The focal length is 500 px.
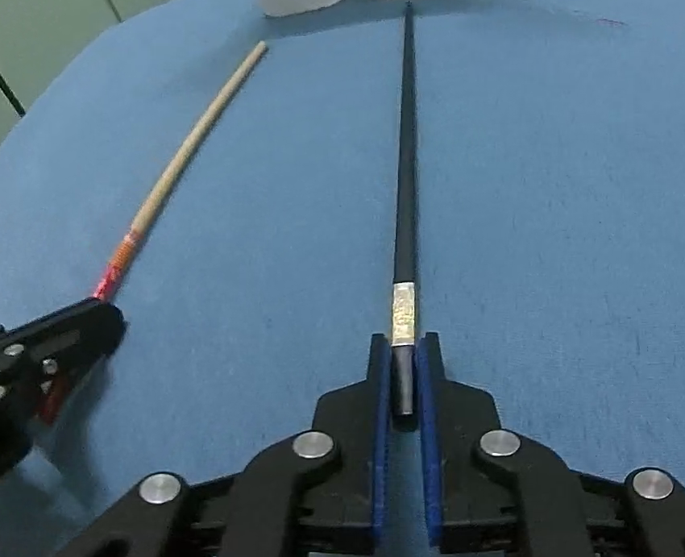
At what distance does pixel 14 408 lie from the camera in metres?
0.109

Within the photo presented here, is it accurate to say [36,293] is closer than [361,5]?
Yes

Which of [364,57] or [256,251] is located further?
[364,57]

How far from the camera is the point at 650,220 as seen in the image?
5.14 inches

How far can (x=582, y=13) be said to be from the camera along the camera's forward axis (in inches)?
8.19

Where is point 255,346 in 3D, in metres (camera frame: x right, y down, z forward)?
(-0.027, 0.021, 0.152)

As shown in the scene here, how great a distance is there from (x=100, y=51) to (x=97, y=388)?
394 mm

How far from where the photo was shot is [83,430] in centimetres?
15.3

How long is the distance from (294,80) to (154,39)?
0.215 meters

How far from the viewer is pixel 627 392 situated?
0.349 ft

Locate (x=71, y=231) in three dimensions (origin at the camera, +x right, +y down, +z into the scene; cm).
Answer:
(-14.1, -2.0, 22.8)

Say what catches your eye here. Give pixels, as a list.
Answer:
- silver band (404, 314)

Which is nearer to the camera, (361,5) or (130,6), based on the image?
(361,5)

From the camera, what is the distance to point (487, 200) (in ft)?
0.512

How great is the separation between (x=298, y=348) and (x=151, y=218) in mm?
106

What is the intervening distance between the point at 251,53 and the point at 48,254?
0.163 m

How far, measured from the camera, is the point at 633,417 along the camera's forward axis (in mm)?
102

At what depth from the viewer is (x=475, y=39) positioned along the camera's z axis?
218 millimetres
